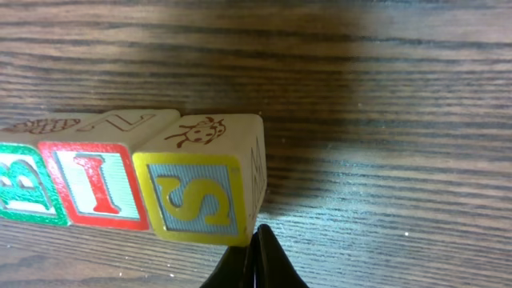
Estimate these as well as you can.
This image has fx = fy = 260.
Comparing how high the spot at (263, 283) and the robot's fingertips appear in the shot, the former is lower.
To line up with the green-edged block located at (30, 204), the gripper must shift left.
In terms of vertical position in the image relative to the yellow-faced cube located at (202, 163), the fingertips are further down.
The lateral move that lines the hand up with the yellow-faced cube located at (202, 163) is 0.013 metres to the left.
